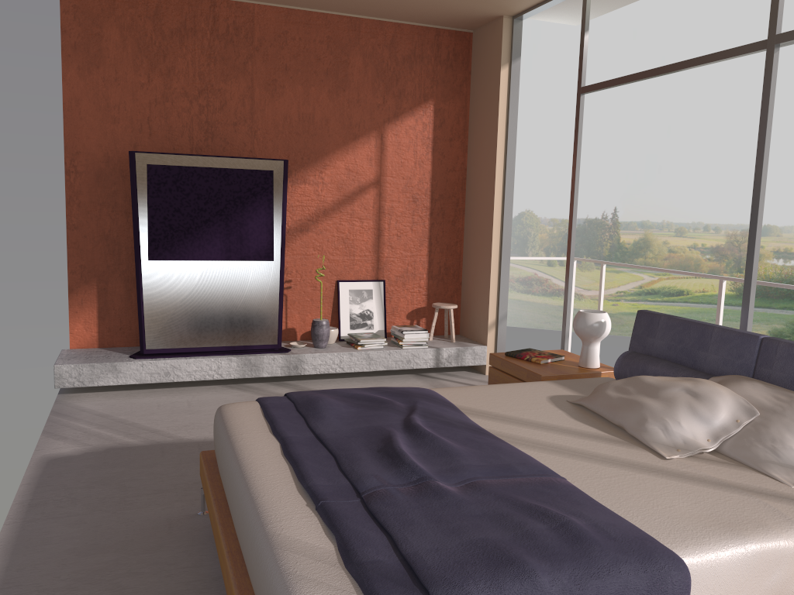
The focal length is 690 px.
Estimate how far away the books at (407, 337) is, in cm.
619.7
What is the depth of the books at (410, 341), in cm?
618.2
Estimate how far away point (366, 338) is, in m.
6.07
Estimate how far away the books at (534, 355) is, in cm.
438.8
